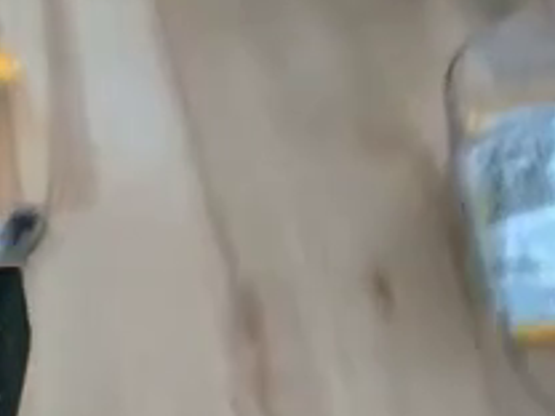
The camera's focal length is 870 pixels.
Can you tell how far the spot at pixel (361, 30) is from the camera?
0.496 m
Can you tell how far the spot at pixel (452, 236) is from the camera?
0.442 m
Can you tell how far the spot at pixel (172, 294) is from the camera?
0.440 m
Can you tell how far the spot at pixel (305, 153) is from the camera?
0.467 m
Can you tell how far the spot at pixel (84, 220) is from the camera?
0.459 m
